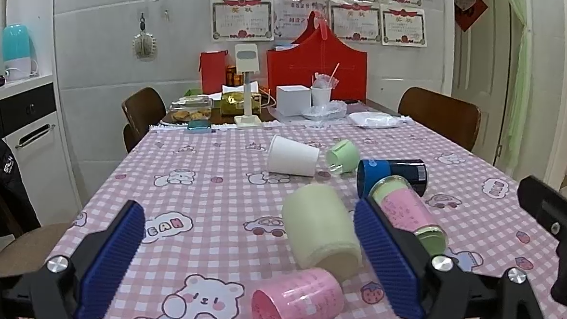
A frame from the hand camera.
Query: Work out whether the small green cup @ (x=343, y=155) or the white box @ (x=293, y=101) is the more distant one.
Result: That's the white box.
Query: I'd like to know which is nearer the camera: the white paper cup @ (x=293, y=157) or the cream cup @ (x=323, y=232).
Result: It's the cream cup.
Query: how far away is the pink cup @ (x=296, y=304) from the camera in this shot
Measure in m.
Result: Roughly 0.199 m.
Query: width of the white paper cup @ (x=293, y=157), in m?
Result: That'd be about 0.063 m.
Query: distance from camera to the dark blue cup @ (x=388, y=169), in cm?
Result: I'd estimate 41.6 cm.
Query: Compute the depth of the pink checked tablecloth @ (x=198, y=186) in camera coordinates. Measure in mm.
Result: It's about 511 mm away.
